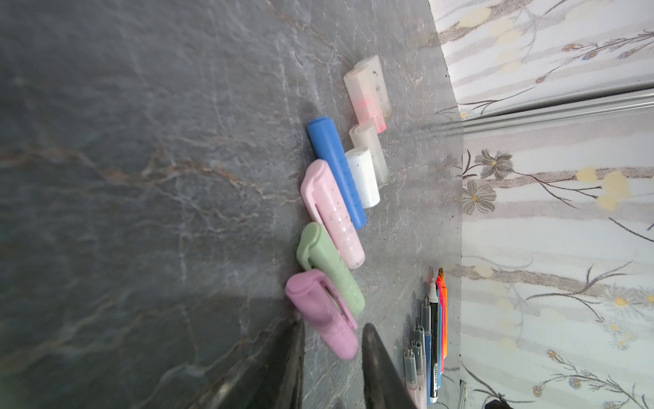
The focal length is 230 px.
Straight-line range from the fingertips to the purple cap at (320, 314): 9 mm.
